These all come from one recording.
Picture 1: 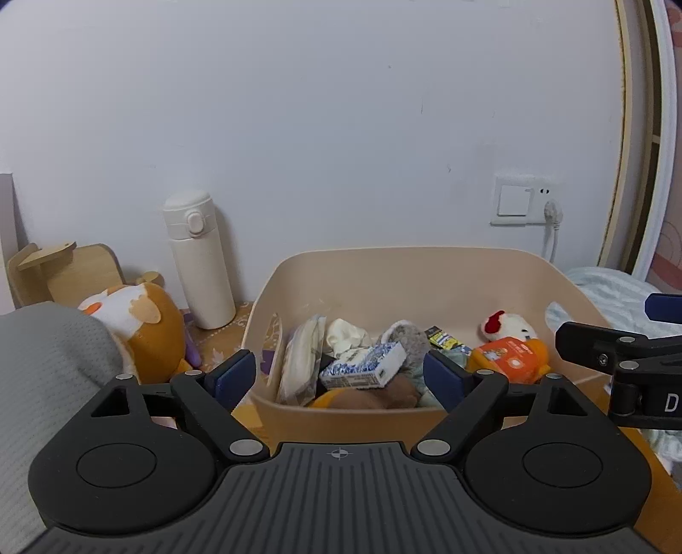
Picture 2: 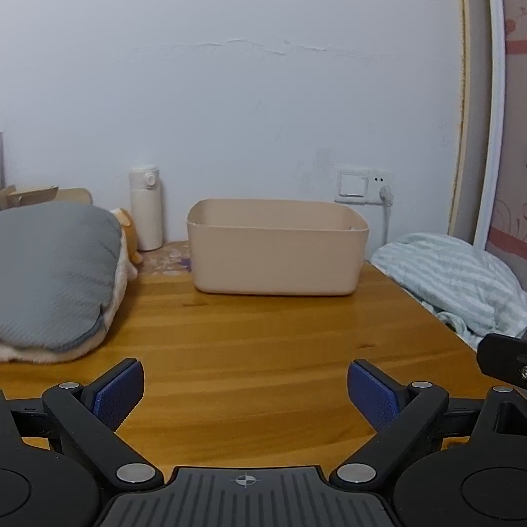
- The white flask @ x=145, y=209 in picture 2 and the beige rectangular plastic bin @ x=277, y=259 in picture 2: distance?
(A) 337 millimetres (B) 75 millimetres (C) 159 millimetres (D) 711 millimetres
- A
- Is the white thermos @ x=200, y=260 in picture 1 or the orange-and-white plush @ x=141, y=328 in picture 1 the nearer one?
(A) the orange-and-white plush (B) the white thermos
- A
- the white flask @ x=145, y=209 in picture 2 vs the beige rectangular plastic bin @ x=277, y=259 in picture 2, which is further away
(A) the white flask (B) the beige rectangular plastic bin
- A
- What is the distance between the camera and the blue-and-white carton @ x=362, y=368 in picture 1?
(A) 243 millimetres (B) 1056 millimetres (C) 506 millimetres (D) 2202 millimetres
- A
